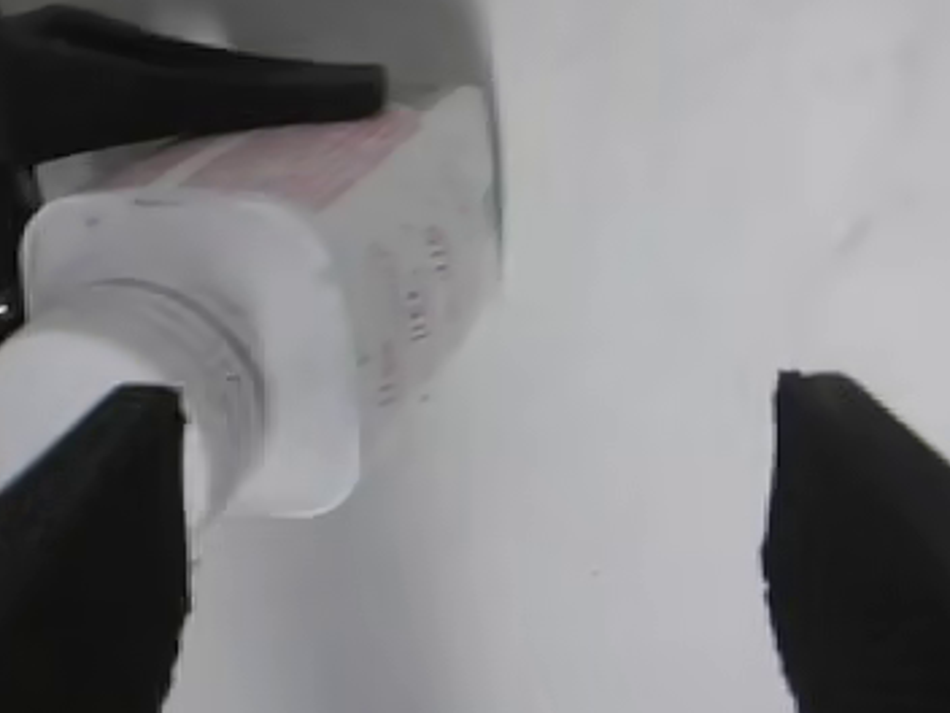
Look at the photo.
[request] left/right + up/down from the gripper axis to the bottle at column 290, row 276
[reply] Left 2.8 cm, down 2.1 cm
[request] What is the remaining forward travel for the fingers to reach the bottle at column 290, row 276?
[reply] About 8.1 cm
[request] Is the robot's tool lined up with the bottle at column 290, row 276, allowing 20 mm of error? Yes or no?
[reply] No
